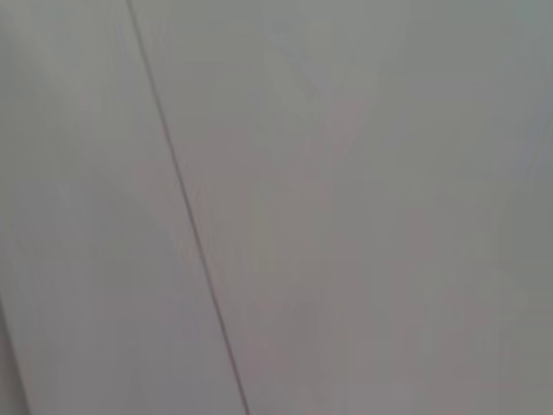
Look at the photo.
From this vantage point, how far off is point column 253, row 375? 25.7 inches.
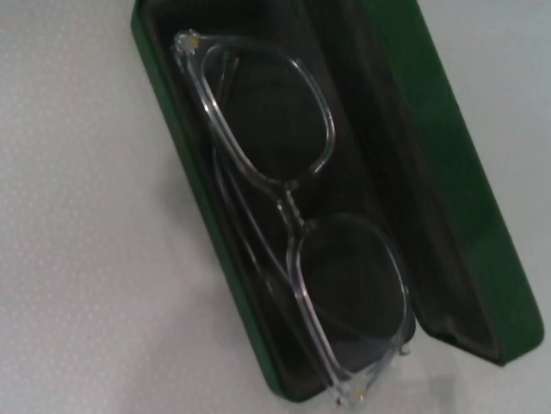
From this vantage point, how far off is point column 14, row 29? 7.5 inches.
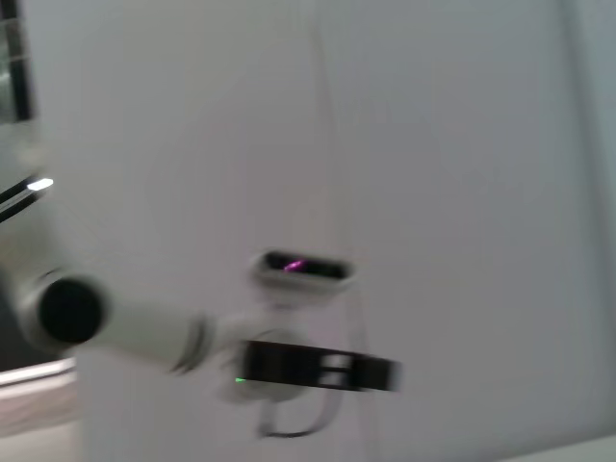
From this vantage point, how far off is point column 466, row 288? 34.4 inches.
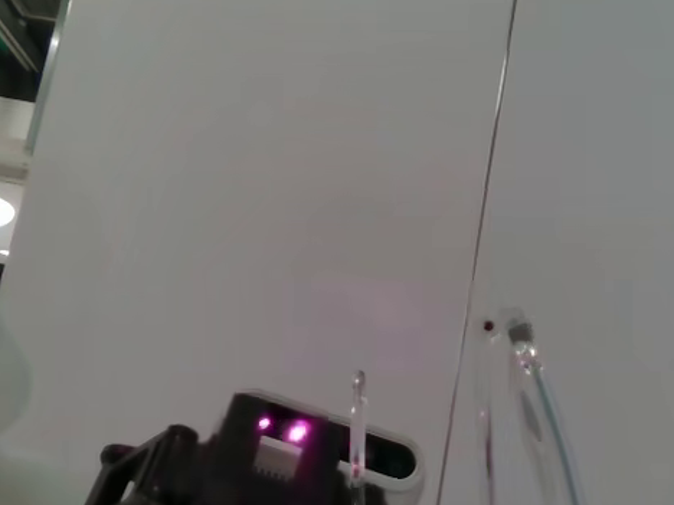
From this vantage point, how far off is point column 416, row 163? 31.3 inches.
